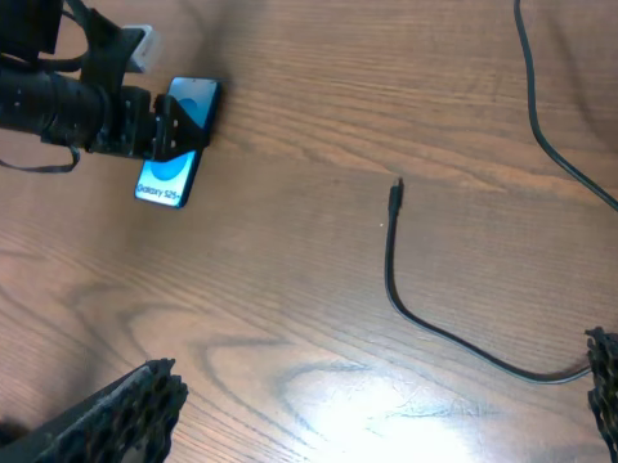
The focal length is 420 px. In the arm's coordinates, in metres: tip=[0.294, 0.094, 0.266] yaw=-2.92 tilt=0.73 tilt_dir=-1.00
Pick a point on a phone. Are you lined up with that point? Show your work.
Phone: pixel (168, 178)
Where the gripper would land, going straight down: (466, 350)
Gap right in the picture ≈ -0.318 m
Gap up in the picture ≈ 0.180 m
Picture right, in the arm's axes = (cos(yaw), sin(yaw)) = (cos(-2.92), sin(-2.92)) = (-0.976, -0.220)
Picture up, in the arm's axes = (-sin(yaw), cos(yaw)) = (0.220, -0.976)
Move = gap right × picture right + gap up × picture up = -0.318 × (-0.976, -0.220) + 0.180 × (0.220, -0.976) = (0.350, -0.106) m
Target = tip + move = (0.294, 0.094) + (0.350, -0.106) = (0.644, -0.012) m
Distance to move = √(0.350² + (-0.106)²) = 0.366 m
Lined up (within 0.02 m)? 0.366 ≥ 0.02, so no
